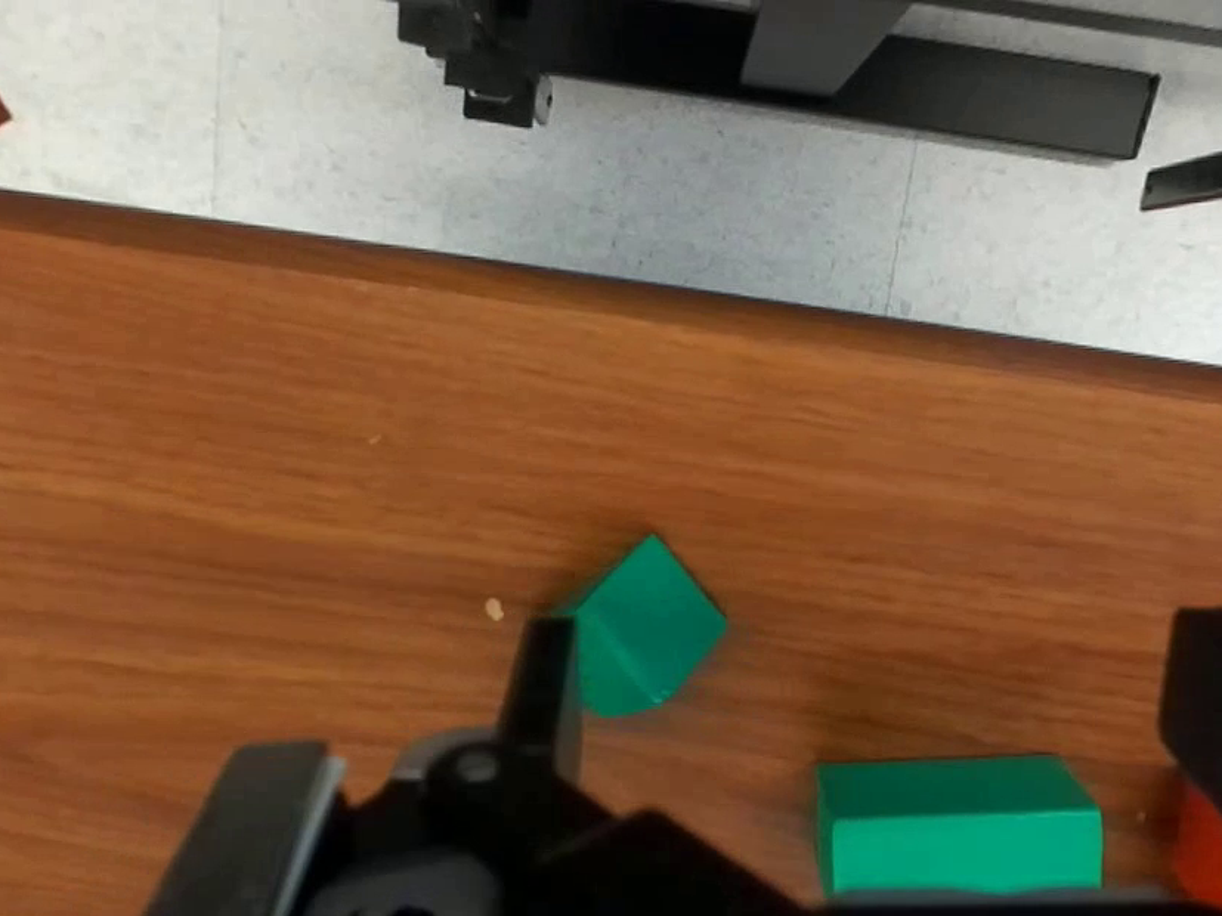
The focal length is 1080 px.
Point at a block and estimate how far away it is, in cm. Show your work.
Location: (978, 822)
Opposite edges: (817, 828), (1101, 823)
Apparent span = sqrt((1101 - 817)**2 + (828 - 823)**2) = 284 px
Physical span ~ 6.3 cm
Distance = focal length * physical span / apparent span = 1080 * 6.3 / 284 = 24.0 cm
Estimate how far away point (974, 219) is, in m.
1.049
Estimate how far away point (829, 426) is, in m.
0.249
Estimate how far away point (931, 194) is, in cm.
104.3
